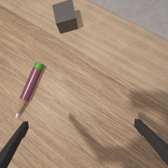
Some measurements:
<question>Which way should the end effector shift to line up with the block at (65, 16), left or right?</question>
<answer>Left</answer>
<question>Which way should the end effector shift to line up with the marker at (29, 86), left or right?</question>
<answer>Left</answer>
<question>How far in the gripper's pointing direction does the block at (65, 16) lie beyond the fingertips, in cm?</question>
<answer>Roughly 12.2 cm</answer>
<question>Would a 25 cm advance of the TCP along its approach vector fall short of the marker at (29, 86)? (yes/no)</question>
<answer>No</answer>
